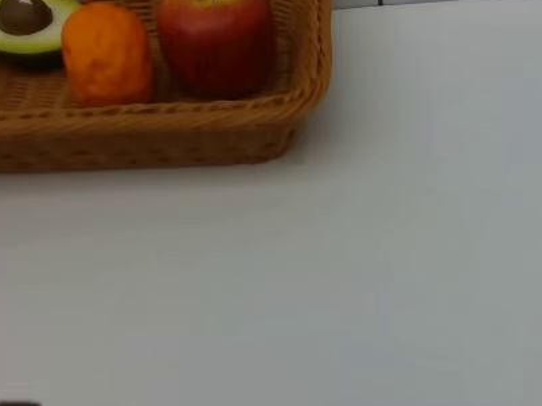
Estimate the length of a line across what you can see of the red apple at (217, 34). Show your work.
Actual size ≈ 7.8 cm
Endpoints: (159, 34), (275, 34)
Apparent size = 275 − 159 = 116 px
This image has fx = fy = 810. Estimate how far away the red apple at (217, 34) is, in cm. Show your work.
Distance = focal length × actual size ÷ apparent size = 810 × 7.8 ÷ 116 = 54.5 cm
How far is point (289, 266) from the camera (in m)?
0.488
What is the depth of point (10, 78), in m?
0.608
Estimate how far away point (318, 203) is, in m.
0.524
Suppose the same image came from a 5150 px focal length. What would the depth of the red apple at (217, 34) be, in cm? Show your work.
Distance = focal length × actual size ÷ apparent size = 5150 × 7.8 ÷ 116 = 346.3 cm
